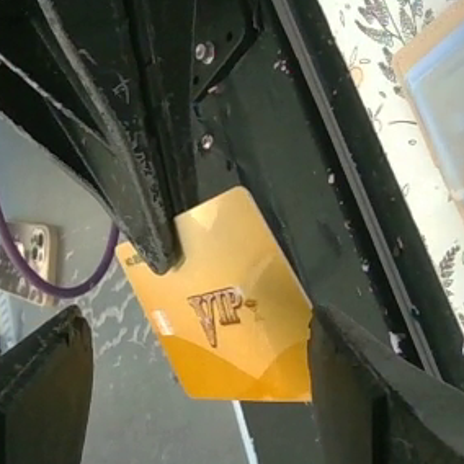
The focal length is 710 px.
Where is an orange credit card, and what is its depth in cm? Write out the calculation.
Location: (229, 311)
Edge pixels: (180, 214), (274, 401)
Apparent span = sqrt((274 - 180)^2 + (401 - 214)^2) = 209 px
Actual span ≈ 5.1 cm
Distance from the camera = focal length * actual span / apparent span = 710 * 5.1 / 209 = 17.3 cm
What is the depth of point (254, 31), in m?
0.411
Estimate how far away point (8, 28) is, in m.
0.179
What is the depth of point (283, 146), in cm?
38.7
